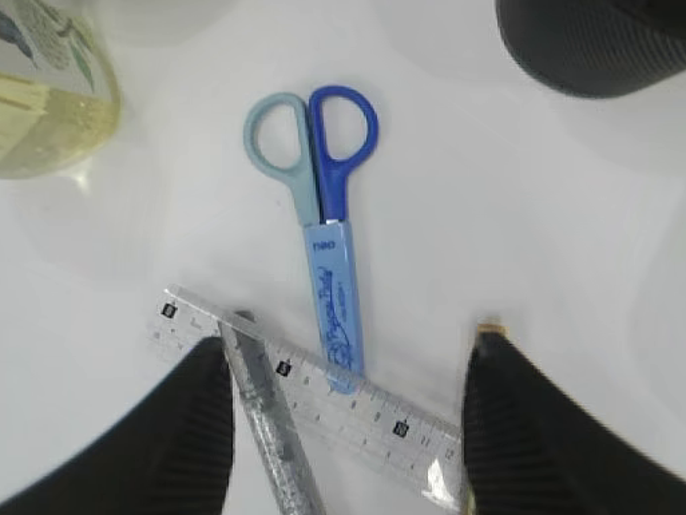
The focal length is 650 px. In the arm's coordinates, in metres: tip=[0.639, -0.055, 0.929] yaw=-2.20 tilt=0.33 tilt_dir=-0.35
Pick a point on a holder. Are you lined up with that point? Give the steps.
Holder: at (615, 28)
Going straight down, the gripper lands at: (371, 238)
Gap right in the image: about 0.069 m
Gap up in the image: about 0.069 m
Image right, in the arm's axes = (cos(yaw), sin(yaw)) = (cos(-2.20), sin(-2.20)) = (-0.589, -0.808)
Image up, in the arm's axes = (-sin(yaw), cos(yaw)) = (0.808, -0.589)
Move = gap right * image right + gap up * image up = 0.069 * (-0.589, -0.808) + 0.069 * (0.808, -0.589) = (0.015, -0.096) m
Target = tip + move = (0.639, -0.055) + (0.015, -0.096) = (0.654, -0.151) m
Length of the move = sqrt(0.015^2 + (-0.096)^2) = 0.097 m
Lined up (within 0.02 m)? 0.097 >= 0.02, so no
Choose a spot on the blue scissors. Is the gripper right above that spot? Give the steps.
Blue scissors: at (324, 216)
Going straight down, the gripper lands at: (371, 238)
Gap right in the image: about -0.019 m
Gap up in the image: about 0.009 m
Image right, in the arm's axes = (cos(yaw), sin(yaw)) = (cos(-2.20), sin(-2.20)) = (-0.589, -0.808)
Image up, in the arm's axes = (-sin(yaw), cos(yaw)) = (0.808, -0.589)
Move = gap right * image right + gap up * image up = -0.019 * (-0.589, -0.808) + 0.009 * (0.808, -0.589) = (0.018, 0.010) m
Target = tip + move = (0.639, -0.055) + (0.018, 0.010) = (0.657, -0.045) m
Length of the move = sqrt(0.018^2 + 0.010^2) = 0.021 m
Lined up (within 0.02 m)? 0.021 >= 0.02, so no
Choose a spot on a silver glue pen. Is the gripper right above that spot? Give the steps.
Silver glue pen: at (277, 455)
Going straight down, the gripper lands at: (371, 238)
Gap right in the image: about -0.036 m
Gap up in the image: about -0.084 m
Image right, in the arm's axes = (cos(yaw), sin(yaw)) = (cos(-2.20), sin(-2.20)) = (-0.589, -0.808)
Image up, in the arm's axes = (-sin(yaw), cos(yaw)) = (0.808, -0.589)
Move = gap right * image right + gap up * image up = -0.036 * (-0.589, -0.808) + (-0.084) * (0.808, -0.589) = (-0.047, 0.079) m
Target = tip + move = (0.639, -0.055) + (-0.047, 0.079) = (0.592, 0.024) m
Length of the move = sqrt((-0.047)^2 + 0.079^2) = 0.092 m
Lined up (within 0.02 m)? 0.092 >= 0.02, so no
